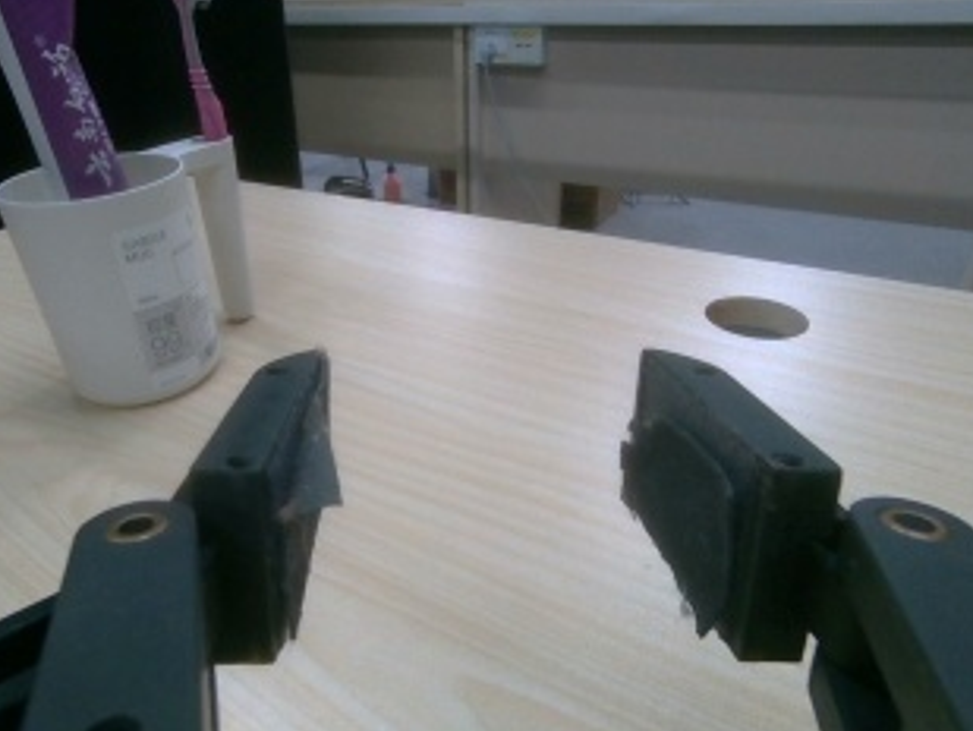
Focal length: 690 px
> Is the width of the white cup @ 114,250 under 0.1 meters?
Yes
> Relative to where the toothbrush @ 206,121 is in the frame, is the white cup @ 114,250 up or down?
Down
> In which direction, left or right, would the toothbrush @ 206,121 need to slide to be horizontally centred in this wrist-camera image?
Right
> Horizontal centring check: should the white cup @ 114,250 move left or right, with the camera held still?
Right
